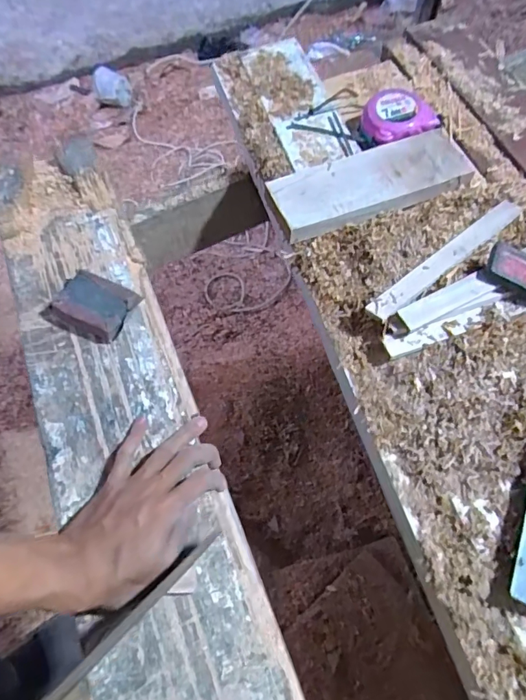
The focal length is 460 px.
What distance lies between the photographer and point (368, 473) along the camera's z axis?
31.08 inches

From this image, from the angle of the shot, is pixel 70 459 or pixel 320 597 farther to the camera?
pixel 320 597

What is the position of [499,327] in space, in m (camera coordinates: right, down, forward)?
(0.226, -0.021, 0.435)

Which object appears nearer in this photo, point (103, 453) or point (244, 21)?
point (103, 453)

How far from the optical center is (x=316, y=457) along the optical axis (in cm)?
82.7

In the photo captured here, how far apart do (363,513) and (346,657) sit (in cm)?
20.5

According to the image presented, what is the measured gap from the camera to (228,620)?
1.130ft

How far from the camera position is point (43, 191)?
1.760 feet

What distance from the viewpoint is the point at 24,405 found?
3.551 ft

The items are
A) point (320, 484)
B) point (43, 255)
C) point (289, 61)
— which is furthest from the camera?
point (320, 484)

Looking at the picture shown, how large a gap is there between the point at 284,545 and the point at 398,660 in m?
0.239

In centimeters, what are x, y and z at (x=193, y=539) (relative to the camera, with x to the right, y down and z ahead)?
(-5.6, 15.4, 36.9)

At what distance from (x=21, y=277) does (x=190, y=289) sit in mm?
684

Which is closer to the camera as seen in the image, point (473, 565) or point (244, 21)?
point (473, 565)

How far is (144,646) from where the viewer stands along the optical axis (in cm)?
33.7

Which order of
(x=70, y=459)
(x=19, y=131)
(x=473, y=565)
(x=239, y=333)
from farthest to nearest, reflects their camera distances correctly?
1. (x=19, y=131)
2. (x=239, y=333)
3. (x=70, y=459)
4. (x=473, y=565)

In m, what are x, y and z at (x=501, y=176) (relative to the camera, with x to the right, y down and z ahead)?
(0.281, -0.205, 0.539)

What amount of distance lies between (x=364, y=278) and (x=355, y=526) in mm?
468

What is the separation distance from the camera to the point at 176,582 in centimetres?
35.0

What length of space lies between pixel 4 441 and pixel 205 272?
24.52 inches

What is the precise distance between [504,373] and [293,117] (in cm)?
41.3

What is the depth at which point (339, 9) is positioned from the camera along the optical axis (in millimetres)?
1726

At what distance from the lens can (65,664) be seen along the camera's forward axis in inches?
32.00
